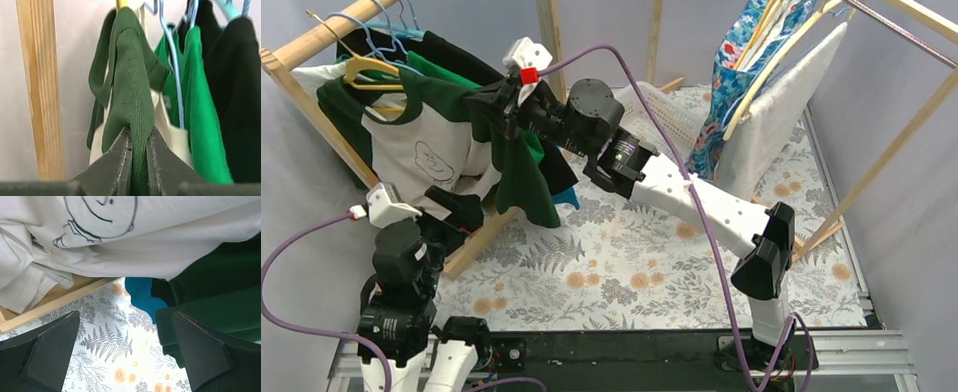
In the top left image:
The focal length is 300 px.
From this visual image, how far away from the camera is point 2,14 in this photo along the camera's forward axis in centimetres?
45.9

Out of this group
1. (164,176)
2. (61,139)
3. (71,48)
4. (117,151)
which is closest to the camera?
(164,176)

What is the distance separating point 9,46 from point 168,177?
0.467 metres

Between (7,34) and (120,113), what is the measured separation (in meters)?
0.405

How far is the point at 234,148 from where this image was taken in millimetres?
192

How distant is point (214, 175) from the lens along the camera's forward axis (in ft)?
0.602

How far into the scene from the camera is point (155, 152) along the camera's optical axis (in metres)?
0.105

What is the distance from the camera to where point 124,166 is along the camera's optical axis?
0.092m

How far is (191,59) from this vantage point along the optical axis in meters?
0.245

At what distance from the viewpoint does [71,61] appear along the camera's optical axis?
1.758 ft

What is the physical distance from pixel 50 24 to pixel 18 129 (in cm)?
30.8

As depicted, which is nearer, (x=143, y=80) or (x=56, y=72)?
(x=143, y=80)

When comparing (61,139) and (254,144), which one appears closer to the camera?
(254,144)

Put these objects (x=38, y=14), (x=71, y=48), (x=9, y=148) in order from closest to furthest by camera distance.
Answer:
(x=38, y=14) < (x=71, y=48) < (x=9, y=148)

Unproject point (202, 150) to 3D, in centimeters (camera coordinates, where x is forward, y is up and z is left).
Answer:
(19.7, -3.5, -4.9)

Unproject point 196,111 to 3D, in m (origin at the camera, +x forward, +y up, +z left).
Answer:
(0.213, -0.010, -0.048)

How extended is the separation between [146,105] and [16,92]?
44.9 cm

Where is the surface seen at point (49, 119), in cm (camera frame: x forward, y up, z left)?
(38.6, -2.8, 10.4)

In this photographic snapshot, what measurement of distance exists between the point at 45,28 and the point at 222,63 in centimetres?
19.9

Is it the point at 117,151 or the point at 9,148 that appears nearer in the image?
the point at 117,151

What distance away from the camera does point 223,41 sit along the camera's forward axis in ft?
0.746

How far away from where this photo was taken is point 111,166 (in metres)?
0.092

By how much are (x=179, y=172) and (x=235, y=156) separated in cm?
11.8
